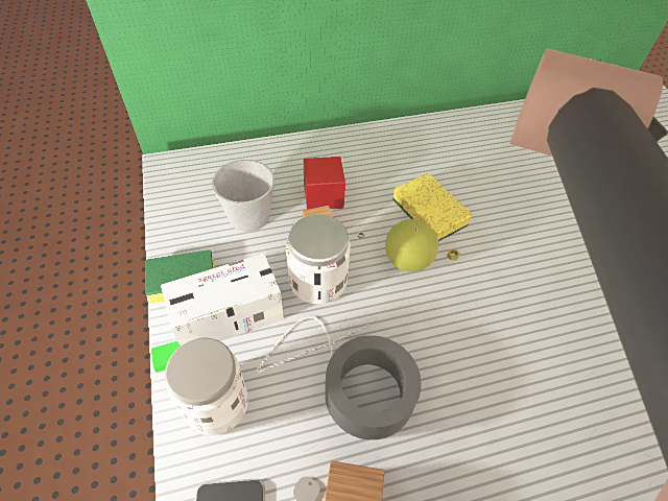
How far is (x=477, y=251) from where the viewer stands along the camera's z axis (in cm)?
73.4

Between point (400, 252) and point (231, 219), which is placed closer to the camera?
point (400, 252)

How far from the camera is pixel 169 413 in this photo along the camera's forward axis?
1.875ft

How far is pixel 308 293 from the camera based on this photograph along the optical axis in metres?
0.64

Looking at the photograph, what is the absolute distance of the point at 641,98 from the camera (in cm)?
30.7

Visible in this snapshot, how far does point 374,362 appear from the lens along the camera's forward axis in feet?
2.00

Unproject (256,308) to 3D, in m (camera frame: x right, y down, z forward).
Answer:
(-0.097, 0.072, 0.603)

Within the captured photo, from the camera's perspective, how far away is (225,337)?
62.8 centimetres

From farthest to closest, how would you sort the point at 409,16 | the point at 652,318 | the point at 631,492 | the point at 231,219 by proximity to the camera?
the point at 409,16 > the point at 231,219 > the point at 631,492 > the point at 652,318

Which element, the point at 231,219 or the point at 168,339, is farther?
the point at 231,219

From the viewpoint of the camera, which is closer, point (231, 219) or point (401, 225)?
point (401, 225)

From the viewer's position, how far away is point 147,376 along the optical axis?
4.401ft

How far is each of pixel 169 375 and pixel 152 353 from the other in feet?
0.41

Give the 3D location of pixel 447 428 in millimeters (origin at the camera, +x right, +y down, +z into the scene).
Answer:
(134, 211, 571)

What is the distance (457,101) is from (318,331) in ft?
2.07

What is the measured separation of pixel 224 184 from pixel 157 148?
0.27 meters

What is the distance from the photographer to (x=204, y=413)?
0.49 m

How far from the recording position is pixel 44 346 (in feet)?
4.55

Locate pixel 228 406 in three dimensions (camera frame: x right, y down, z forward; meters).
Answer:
(-0.112, 0.165, 0.509)

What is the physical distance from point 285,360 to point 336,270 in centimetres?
13.1

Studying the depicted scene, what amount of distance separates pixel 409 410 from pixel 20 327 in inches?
52.82

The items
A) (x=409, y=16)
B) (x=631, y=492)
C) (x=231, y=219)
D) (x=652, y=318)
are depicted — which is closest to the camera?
(x=652, y=318)

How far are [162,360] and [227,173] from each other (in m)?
0.29
